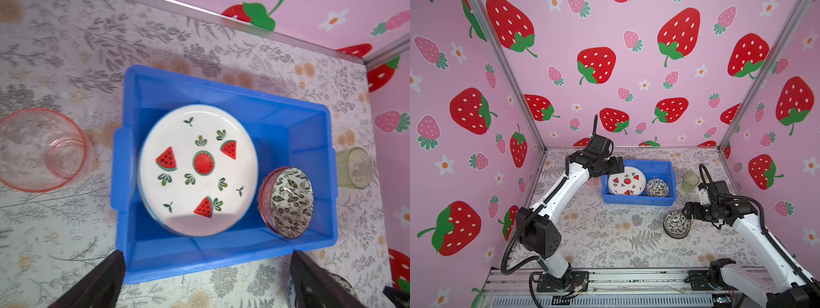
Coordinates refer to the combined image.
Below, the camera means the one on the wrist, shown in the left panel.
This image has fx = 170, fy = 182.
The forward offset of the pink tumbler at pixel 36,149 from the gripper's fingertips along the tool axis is 6.7 inches.
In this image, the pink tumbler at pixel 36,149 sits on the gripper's left.
